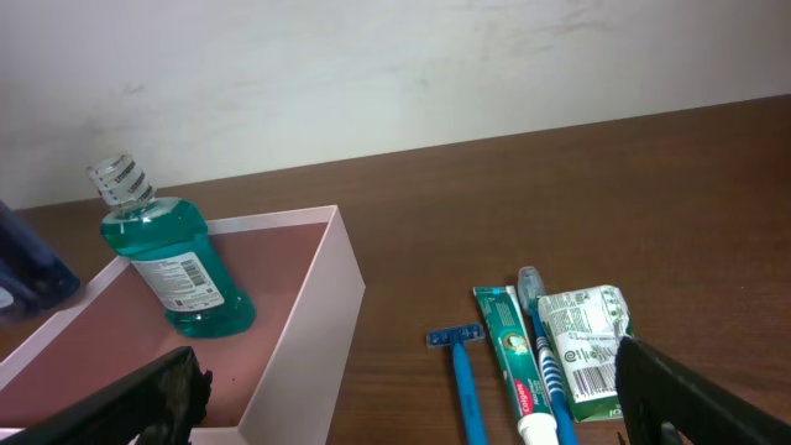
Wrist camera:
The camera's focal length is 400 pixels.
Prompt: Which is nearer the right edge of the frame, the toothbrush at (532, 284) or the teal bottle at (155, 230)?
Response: the toothbrush

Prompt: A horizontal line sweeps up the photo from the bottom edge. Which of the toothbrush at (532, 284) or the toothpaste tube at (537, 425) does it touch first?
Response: the toothpaste tube

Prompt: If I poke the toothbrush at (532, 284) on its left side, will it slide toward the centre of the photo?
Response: no

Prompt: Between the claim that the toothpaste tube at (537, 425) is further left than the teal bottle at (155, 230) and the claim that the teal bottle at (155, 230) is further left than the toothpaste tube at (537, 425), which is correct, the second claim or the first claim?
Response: the second claim

